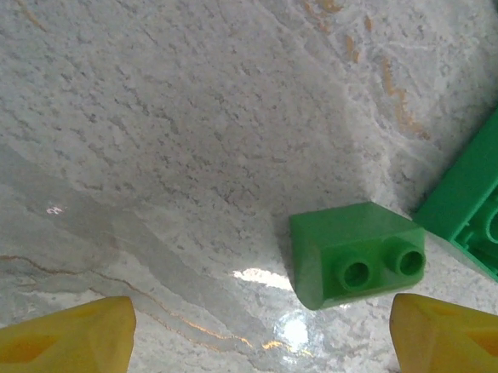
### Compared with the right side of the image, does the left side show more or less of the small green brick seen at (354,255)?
less

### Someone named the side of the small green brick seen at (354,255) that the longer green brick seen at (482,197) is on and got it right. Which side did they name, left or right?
right

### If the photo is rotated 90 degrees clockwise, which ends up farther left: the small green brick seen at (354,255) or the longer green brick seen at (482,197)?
the small green brick

